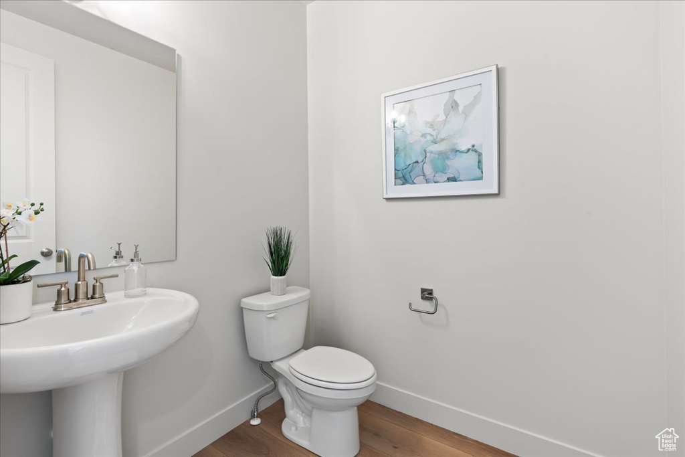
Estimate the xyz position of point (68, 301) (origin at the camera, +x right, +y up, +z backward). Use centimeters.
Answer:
(-92, -25, -114)

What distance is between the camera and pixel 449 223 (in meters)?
1.74

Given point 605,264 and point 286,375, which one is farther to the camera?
point 286,375

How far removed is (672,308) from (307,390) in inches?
57.6

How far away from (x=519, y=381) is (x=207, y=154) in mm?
1844

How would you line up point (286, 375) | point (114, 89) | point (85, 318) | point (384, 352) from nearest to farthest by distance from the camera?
point (85, 318) < point (114, 89) < point (286, 375) < point (384, 352)

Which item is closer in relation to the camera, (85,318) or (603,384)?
(85,318)

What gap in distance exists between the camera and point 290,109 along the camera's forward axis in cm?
215

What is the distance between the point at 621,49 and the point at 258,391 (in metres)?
2.37

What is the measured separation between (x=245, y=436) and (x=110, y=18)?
77.2 inches

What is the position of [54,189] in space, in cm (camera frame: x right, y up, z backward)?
(-99, 14, -116)

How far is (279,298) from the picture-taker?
177 cm

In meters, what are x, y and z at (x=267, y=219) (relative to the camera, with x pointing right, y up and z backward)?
(-0.44, 0.06, -1.99)

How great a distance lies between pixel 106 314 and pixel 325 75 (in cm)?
178

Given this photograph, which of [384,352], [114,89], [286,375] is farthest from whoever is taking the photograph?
[384,352]

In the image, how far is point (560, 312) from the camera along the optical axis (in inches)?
58.1

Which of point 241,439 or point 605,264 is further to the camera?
point 241,439

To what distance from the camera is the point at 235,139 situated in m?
1.80

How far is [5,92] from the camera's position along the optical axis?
105cm

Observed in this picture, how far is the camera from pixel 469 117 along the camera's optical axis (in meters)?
1.64

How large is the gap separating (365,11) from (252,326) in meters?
1.90

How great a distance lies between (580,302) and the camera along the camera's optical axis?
1.43 metres

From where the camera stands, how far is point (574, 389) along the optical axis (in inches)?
57.4
